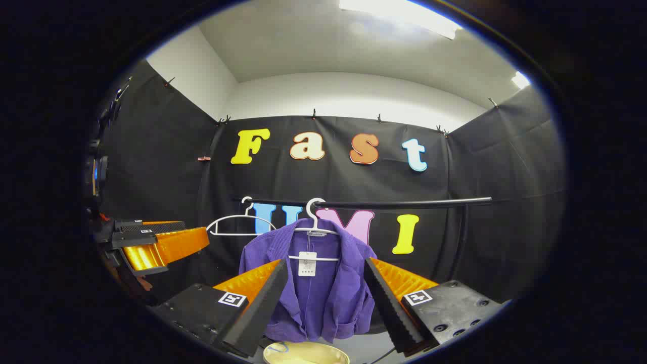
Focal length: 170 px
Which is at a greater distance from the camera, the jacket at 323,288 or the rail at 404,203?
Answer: jacket
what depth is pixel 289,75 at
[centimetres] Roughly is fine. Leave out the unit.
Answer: 166
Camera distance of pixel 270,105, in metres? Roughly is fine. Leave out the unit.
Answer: 1.50
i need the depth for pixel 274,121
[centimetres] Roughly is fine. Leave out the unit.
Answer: 111
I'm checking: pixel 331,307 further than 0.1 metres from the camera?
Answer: yes
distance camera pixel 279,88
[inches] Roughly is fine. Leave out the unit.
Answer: 62
